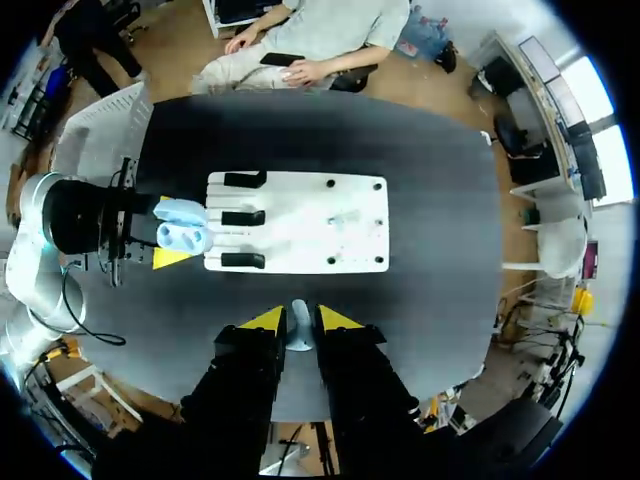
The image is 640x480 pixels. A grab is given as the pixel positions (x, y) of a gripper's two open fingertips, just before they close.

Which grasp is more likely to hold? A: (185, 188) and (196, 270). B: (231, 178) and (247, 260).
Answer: A

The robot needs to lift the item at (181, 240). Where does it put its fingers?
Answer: [[163, 193], [179, 275]]

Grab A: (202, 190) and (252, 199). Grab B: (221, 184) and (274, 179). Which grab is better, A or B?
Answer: B

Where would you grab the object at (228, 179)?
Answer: [[246, 195], [248, 169]]

